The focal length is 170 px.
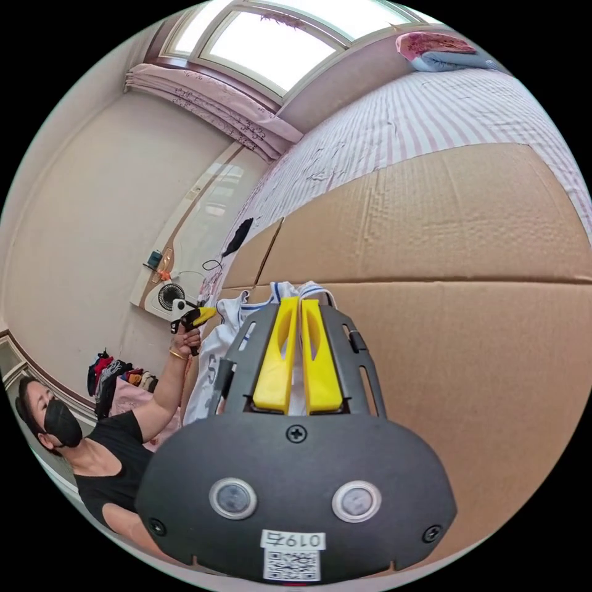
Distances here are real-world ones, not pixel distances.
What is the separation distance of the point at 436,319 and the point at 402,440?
12.5 cm

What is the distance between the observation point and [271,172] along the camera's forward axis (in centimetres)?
133.1

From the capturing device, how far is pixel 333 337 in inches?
3.38

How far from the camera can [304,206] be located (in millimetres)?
421

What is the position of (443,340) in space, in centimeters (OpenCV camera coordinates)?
(12.0, 3.2, 11.2)

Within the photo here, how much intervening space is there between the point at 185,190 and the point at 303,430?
6.261ft

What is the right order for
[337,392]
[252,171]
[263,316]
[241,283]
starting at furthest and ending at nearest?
[252,171] > [241,283] > [263,316] > [337,392]

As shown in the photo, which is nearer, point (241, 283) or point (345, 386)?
point (345, 386)

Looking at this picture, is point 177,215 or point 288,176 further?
point 177,215

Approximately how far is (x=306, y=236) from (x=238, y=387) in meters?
0.339

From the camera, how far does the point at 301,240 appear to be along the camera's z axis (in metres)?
0.359

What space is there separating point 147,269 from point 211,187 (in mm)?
928

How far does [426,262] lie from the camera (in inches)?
5.79

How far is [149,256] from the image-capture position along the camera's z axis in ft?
3.507

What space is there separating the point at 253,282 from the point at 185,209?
52.82 inches

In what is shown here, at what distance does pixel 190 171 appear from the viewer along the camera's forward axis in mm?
1211

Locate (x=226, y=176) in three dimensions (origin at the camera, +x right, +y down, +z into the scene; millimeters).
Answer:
(-705, -1234, 1356)

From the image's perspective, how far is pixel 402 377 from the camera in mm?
127

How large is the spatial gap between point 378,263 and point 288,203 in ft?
1.911

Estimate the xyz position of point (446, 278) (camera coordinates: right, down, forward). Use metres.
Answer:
(0.138, -0.022, 0.126)

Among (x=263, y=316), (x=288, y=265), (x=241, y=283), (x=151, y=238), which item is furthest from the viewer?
(x=151, y=238)

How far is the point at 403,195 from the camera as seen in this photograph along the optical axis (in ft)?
0.636

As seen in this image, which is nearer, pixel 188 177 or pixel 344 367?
pixel 344 367
